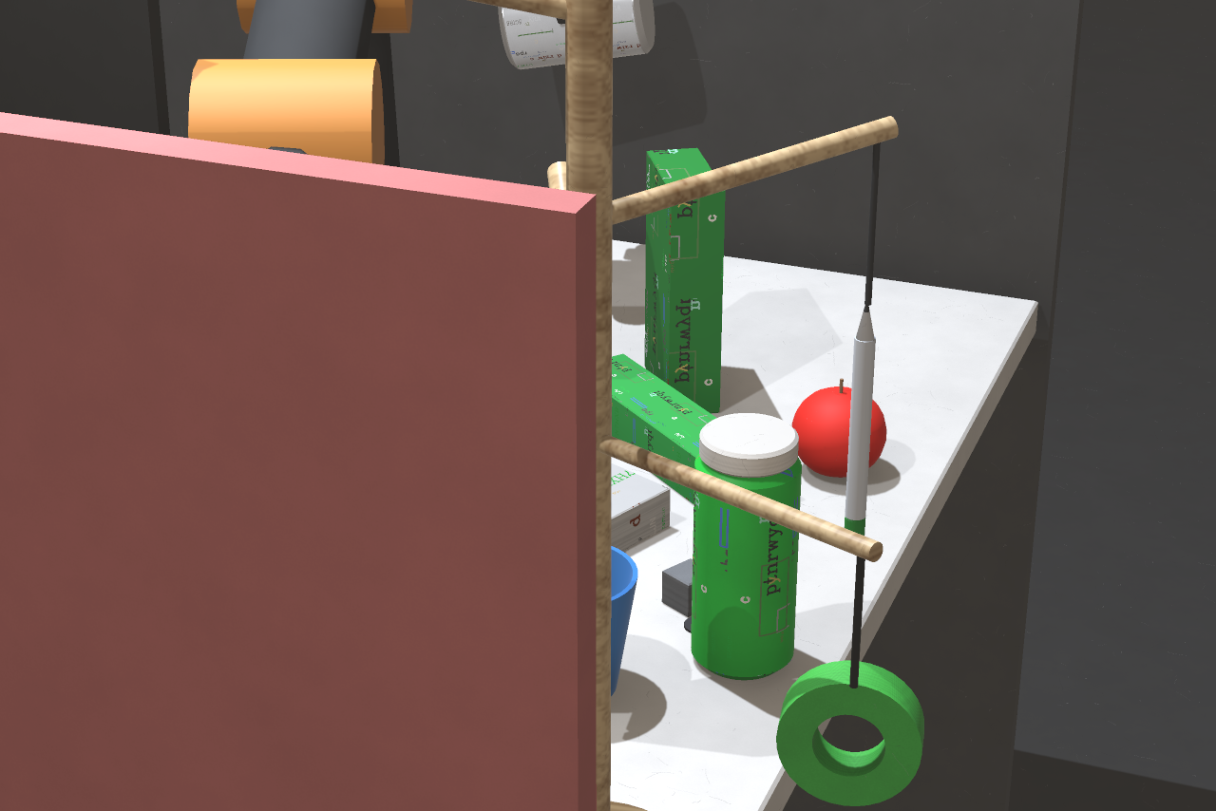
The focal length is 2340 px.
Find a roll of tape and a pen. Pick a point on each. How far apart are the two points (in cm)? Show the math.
Roll of tape: pixel (839, 766), depth ≈ 103.3 cm
Pen: pixel (860, 424), depth ≈ 115.4 cm
Offset across the image ≈ 15.2 cm
Depth offset = 115.4 − 103.3 = 12.1 cm
Distance = √(offset across the image² + depth offset²) = √(15.2² + 12.1²) = 19.4 cm
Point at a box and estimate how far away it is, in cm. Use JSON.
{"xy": [685, 282], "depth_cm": 165.1}
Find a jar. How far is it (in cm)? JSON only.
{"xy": [745, 550], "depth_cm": 133.6}
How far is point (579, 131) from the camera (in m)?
1.020
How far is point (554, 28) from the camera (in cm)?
178.9
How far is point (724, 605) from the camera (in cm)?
135.5
